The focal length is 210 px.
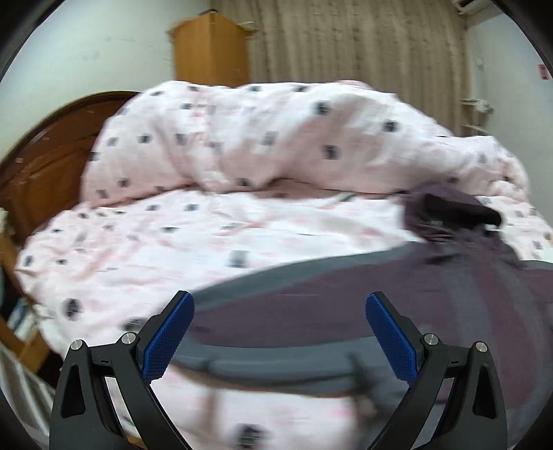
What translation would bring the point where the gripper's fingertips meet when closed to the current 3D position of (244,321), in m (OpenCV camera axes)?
(-0.029, 0.044, 0.048)

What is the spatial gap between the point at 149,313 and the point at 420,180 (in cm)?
50.6

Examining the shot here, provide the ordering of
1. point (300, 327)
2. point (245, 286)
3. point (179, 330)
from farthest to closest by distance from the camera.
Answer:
point (245, 286) > point (300, 327) > point (179, 330)

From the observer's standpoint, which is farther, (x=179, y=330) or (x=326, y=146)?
(x=326, y=146)

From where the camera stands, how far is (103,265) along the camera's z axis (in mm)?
275

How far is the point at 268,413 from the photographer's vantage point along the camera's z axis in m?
0.118

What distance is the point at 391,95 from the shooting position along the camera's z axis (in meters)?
0.350

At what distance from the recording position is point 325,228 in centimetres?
33.5

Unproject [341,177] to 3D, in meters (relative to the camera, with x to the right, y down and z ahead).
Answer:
(0.136, -0.118, 0.426)

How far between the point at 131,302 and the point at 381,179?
1.563ft

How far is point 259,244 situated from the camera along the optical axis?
12.26 inches

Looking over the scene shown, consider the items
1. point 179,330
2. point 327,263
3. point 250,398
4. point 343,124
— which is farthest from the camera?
point 343,124

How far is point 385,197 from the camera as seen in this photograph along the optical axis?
1.309 ft

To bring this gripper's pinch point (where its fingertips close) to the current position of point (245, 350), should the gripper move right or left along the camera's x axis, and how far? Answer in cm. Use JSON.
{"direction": "left", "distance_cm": 2.6}

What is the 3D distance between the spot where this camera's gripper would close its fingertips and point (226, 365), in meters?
0.082

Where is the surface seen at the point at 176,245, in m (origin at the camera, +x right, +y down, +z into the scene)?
(-0.175, 0.020, 0.336)

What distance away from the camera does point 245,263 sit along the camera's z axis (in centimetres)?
28.3

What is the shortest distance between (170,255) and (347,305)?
271 mm

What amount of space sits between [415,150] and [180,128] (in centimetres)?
55.3

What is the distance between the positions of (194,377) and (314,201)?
380mm

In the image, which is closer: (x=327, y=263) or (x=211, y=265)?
(x=327, y=263)

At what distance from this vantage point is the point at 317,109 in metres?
0.343

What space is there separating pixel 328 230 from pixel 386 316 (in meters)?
0.252

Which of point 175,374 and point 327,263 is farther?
point 327,263

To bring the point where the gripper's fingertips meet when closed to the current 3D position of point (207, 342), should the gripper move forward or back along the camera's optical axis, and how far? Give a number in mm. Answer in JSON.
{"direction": "forward", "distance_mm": 30}

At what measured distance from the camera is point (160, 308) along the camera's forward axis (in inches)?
8.29

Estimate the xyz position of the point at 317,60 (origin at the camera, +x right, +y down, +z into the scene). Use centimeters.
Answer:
(38.2, -164.3, 149.7)
